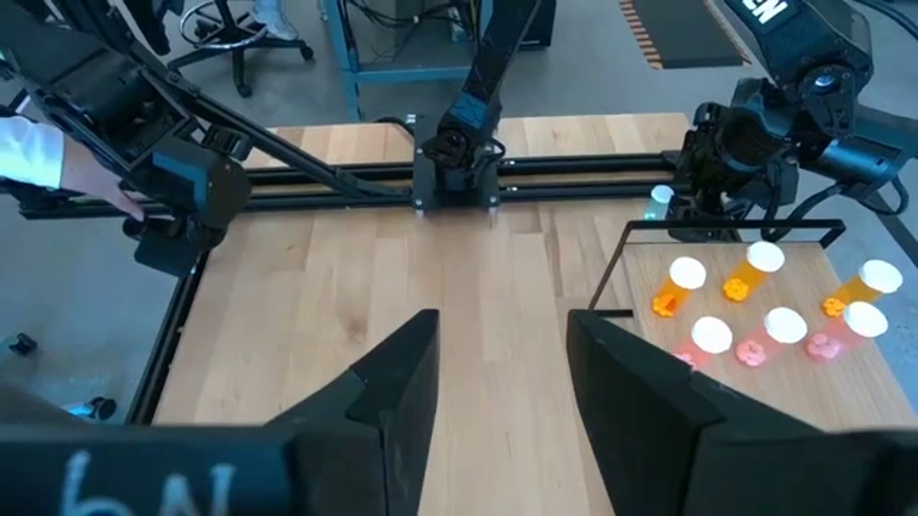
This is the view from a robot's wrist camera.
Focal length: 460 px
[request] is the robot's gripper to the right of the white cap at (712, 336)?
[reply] no
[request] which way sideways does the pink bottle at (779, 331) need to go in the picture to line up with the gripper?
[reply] left
